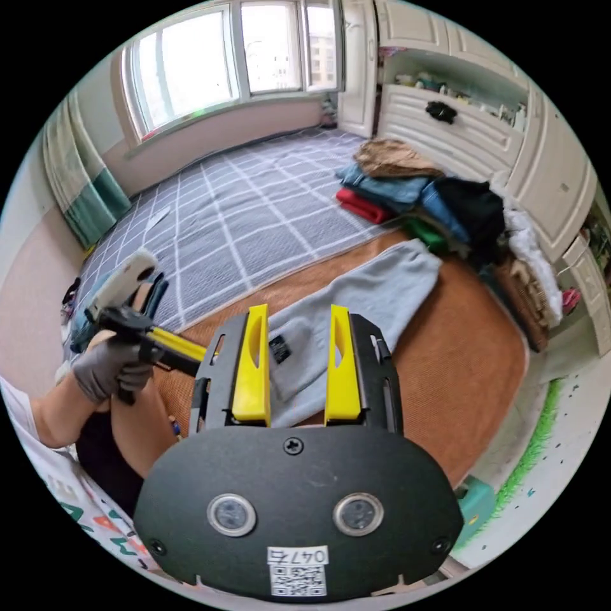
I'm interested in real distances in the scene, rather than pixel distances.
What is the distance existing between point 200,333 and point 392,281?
47.2 centimetres

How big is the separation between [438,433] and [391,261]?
16.31 inches

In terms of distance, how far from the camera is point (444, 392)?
0.913 ft

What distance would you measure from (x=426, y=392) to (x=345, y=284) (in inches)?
11.56

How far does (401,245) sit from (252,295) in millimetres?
419

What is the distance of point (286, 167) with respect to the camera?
781 mm

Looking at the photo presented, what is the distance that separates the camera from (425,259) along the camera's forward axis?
0.41m

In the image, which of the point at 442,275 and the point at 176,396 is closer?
the point at 176,396

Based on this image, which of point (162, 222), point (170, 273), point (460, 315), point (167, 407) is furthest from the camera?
point (162, 222)

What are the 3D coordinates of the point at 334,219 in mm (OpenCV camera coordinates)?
(96, -291, 536)

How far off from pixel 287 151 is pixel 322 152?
24.9 centimetres

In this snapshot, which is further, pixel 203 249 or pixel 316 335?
pixel 203 249

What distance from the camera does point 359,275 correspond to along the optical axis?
414 mm

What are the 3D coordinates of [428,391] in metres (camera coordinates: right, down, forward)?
(0.247, 0.166, 0.284)

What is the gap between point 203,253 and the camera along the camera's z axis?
48.4cm

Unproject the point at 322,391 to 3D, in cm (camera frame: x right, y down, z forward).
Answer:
(3.1, 14.4, 29.4)

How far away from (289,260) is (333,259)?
0.12m

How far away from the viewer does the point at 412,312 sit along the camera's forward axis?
353 mm

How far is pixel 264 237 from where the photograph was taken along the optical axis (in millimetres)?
502

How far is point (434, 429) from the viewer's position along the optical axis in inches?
9.61

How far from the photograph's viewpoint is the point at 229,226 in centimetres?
54.1

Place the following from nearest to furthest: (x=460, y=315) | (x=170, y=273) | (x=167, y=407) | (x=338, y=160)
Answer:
(x=167, y=407)
(x=460, y=315)
(x=170, y=273)
(x=338, y=160)

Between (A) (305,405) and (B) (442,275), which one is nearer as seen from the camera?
(A) (305,405)
